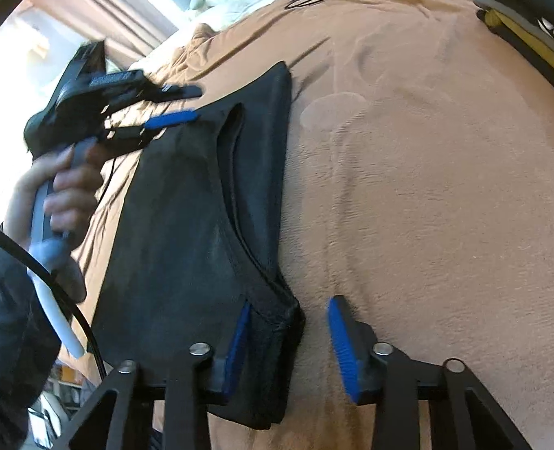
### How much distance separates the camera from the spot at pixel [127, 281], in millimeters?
Around 235 mm.

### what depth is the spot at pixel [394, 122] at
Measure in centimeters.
It's roughly 16.0 cm from the lens.

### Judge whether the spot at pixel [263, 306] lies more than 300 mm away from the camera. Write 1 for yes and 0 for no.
0

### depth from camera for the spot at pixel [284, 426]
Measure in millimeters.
Somewhere near 109 mm.

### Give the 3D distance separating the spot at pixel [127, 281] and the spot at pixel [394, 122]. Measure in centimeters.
The distance is about 28.0 cm.

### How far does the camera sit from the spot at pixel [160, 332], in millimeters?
Its depth is about 177 mm.

